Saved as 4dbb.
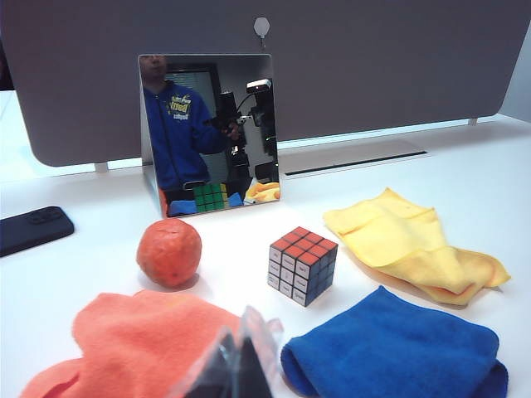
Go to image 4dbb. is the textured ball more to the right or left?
left
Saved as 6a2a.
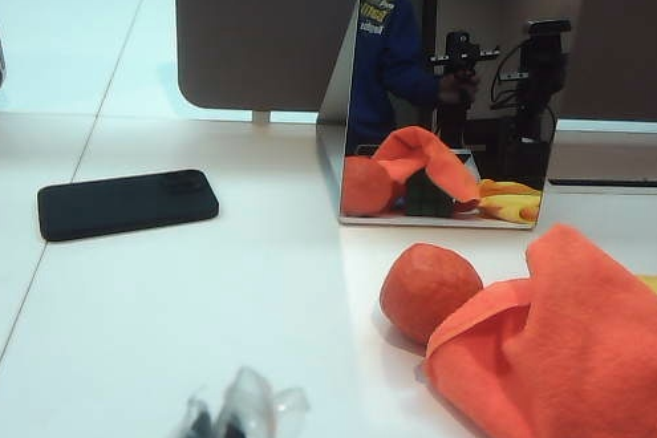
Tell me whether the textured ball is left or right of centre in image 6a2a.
right
